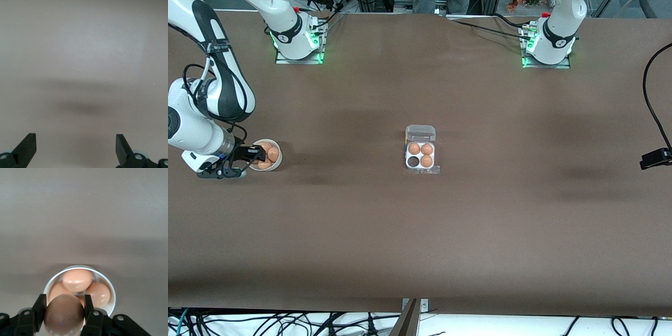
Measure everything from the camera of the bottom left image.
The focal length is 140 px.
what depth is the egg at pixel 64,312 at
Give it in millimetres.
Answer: Approximately 136 millimeters.
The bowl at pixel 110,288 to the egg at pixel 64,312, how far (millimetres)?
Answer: The distance is about 118 millimeters.
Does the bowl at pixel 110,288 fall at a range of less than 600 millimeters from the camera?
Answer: Yes.
